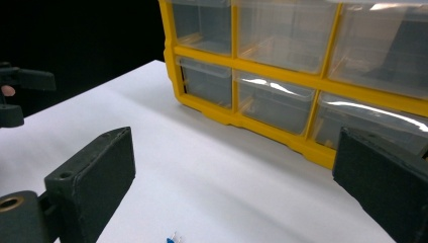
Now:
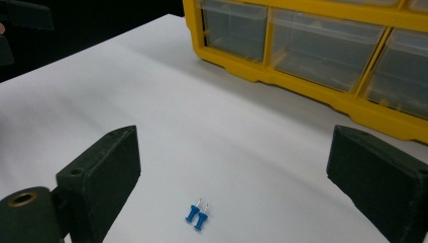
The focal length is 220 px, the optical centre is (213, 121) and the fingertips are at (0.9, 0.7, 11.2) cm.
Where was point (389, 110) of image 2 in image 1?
[331, 151]
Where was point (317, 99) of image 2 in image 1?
[277, 140]
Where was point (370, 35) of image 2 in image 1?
[306, 95]
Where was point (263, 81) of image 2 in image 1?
[234, 124]
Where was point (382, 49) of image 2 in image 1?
[316, 104]
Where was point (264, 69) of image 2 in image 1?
[234, 114]
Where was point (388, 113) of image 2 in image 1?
[330, 153]
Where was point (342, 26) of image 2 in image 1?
[286, 87]
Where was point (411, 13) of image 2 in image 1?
[329, 81]
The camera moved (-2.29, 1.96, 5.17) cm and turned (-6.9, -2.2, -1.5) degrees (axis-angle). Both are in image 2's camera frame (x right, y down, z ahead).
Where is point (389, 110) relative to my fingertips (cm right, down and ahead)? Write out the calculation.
In image 1: (331, 151)
Lens distortion: small
Without the rotation = (331, 151) rotated by (6.9, 2.2, 1.5) degrees = (340, 128)
Parallax in x = 340 − 389 = -49 px
Pixels from centre = 340 − 213 = 127 px
Depth = (focal length × move right − pixels from centre × move ahead) ÷ parallax = (220 × (-2.29) − 127 × 5.17) ÷ (-49) = (-503.8 − 656.59) ÷ (-49) = -1160.39 ÷ (-49) = 23.7 cm
Right of the camera ≈ 19.2 cm
Down from the camera ≈ -1.1 cm
From the fingertips = (right, down, depth) − fingertips = (19.2, -1.1, 23.7) − (0.9, 0.7, 11.2) = (18.3, -1.8, 12.5) cm
Would closing now pinch that exact spot? no
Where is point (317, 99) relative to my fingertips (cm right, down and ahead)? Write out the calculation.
In image 1: (277, 140)
Lens distortion: small
Without the rotation = (277, 140) rotated by (6.9, 2.2, 1.5) degrees = (286, 115)
Parallax in x = 286 − 317 = -31 px
Pixels from centre = 286 − 213 = 73 px
Depth = (focal length × move right − pixels from centre × move ahead) ÷ parallax = (220 × (-2.29) − 73 × 5.17) ÷ (-31) = (-503.8 − 377.41) ÷ (-31) = -881.21 ÷ (-31) = 28.4 cm
Right of the camera = (x − centre x) × depth ÷ focal length = (317 − 213) × 28.4 ÷ 220 = 13.4 cm
Down from the camera = (y − centre y) × depth ÷ focal length = (99 − 121) × 28.4 ÷ 220 = -2.8 cm
From the fingertips = (right, down, depth) − fingertips = (13.4, -2.8, 28.4) − (0.9, 0.7, 11.2) = (12.5, -3.5, 17.2) cm
Would closing now pinch that exact spot? no
